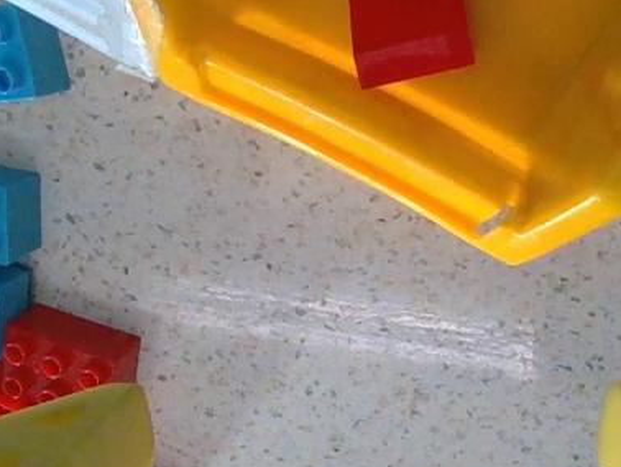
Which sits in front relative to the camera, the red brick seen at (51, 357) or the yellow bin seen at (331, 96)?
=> yellow bin
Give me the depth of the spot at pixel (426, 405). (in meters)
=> 0.246
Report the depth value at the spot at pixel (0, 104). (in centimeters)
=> 25.0
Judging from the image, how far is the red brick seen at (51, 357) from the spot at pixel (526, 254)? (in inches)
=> 7.2
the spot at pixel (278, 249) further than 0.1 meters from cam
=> yes
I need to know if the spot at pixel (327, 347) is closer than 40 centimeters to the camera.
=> yes
